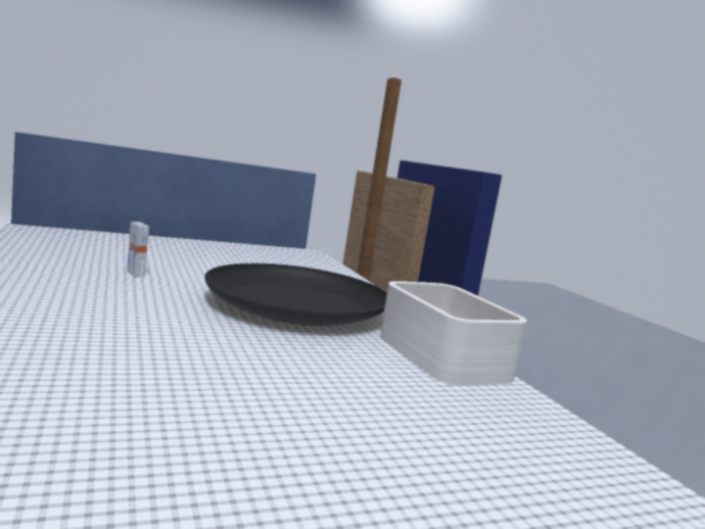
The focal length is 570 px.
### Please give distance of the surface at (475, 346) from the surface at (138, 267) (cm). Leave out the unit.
41

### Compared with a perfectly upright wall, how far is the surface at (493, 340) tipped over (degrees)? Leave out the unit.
0

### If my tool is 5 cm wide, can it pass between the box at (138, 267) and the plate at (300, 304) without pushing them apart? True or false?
True.

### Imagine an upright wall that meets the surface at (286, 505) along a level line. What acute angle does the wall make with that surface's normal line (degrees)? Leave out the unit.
0

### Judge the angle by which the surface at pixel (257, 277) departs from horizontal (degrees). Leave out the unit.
30

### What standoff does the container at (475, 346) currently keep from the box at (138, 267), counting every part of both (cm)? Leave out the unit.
30

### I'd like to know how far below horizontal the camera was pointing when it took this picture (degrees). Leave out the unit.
11

